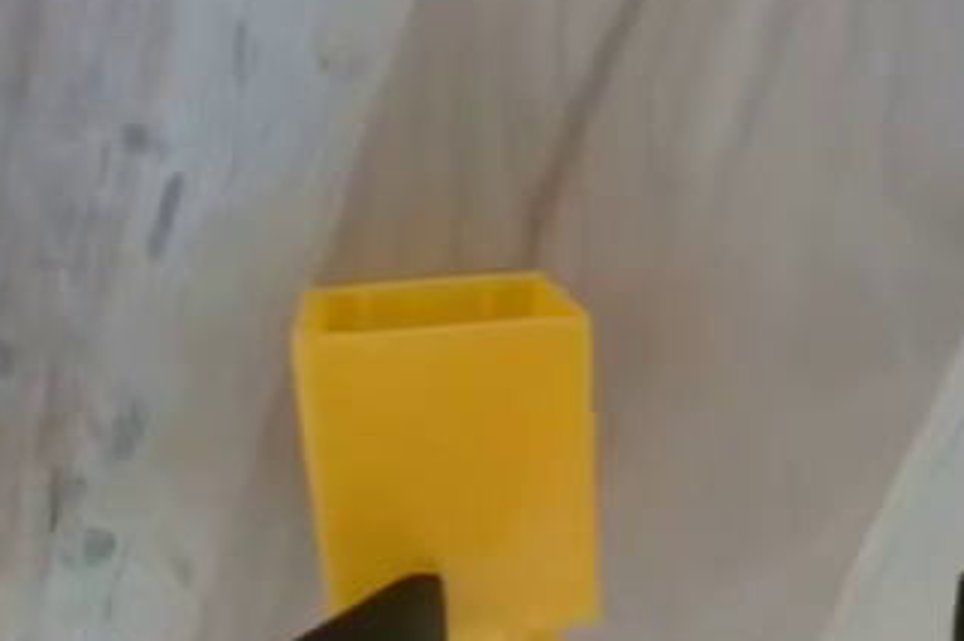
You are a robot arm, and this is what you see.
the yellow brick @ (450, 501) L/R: Left
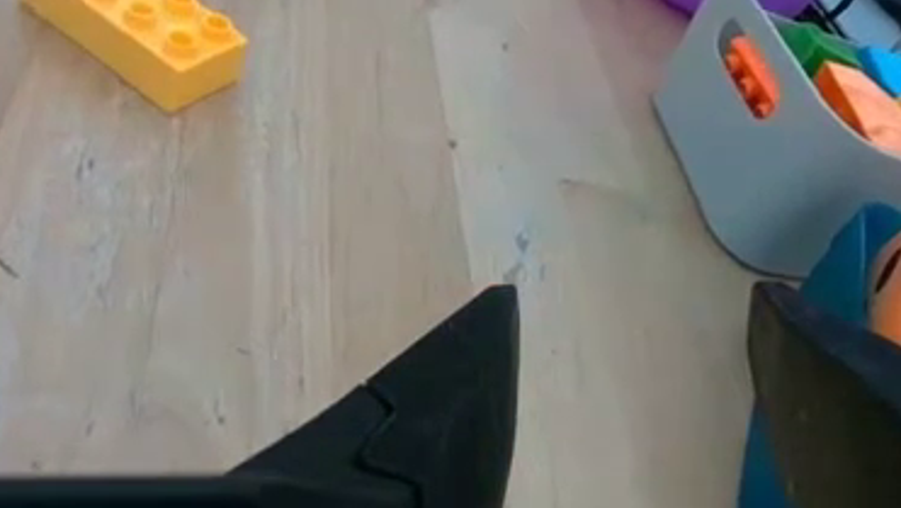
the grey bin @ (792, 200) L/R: Right
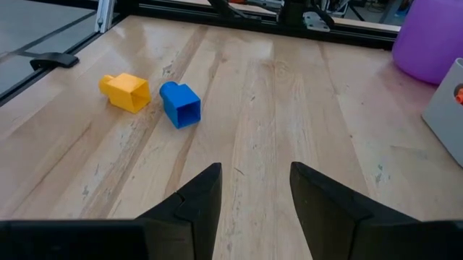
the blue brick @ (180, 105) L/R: Left
